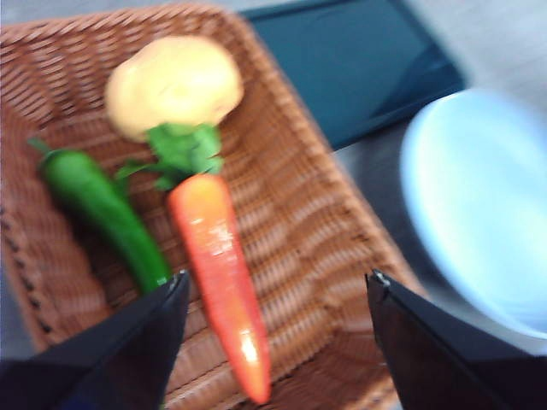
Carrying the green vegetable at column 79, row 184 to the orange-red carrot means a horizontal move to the right in the frame.
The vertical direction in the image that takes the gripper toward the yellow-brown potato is up.
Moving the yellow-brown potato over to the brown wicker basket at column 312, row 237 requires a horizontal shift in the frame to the right.
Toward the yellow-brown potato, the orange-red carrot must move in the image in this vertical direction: up.
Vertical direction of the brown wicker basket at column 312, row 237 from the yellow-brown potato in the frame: down
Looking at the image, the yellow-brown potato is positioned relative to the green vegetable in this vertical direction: up.
